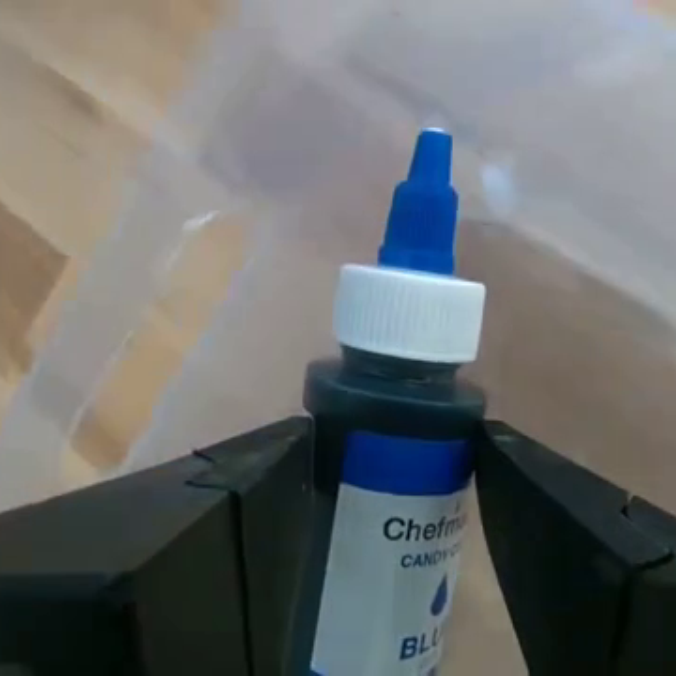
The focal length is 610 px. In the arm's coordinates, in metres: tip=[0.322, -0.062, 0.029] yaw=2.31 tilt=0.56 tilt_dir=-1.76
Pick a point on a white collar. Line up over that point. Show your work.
White collar: at (410, 316)
Going straight down, the gripper lands at: (404, 442)
Offset right in the image ≈ 0.005 m
Offset up in the image ≈ 0.021 m
Image right, in the arm's axes = (cos(yaw), sin(yaw)) = (cos(2.31), sin(2.31)) = (-0.674, 0.739)
Image up, in the arm's axes = (-sin(yaw), cos(yaw)) = (-0.739, -0.674)
Move = offset right · image right + offset up · image up = 0.005 · (-0.674, 0.739) + 0.021 · (-0.739, -0.674) = (-0.019, -0.010) m
New position = tip + move = (0.322, -0.062) + (-0.019, -0.010) = (0.303, -0.072) m
Length of the move = √((-0.019)² + (-0.010)²) = 0.021 m
Lined up before the move (within 0.02 m)? 0.021 ≥ 0.02, so no
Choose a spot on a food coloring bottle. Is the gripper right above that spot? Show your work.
Food coloring bottle: at (400, 468)
Going straight down, the gripper lands at: (404, 442)
Offset right in the image ≈ 0.003 m
Offset up in the image ≈ -0.003 m
Image right, in the arm's axes = (cos(yaw), sin(yaw)) = (cos(2.31), sin(2.31)) = (-0.674, 0.739)
Image up, in the arm's axes = (-sin(yaw), cos(yaw)) = (-0.739, -0.674)
Move = offset right · image right + offset up · image up = 0.003 · (-0.674, 0.739) + (-0.003) · (-0.739, -0.674) = (0.000, 0.004) m
New position = tip + move = (0.322, -0.062) + (0.000, 0.004) = (0.322, -0.058) m
Length of the move = √(0.000² + 0.004²) = 0.004 m
Lined up (within 0.02 m)? 0.004 < 0.02, so yes
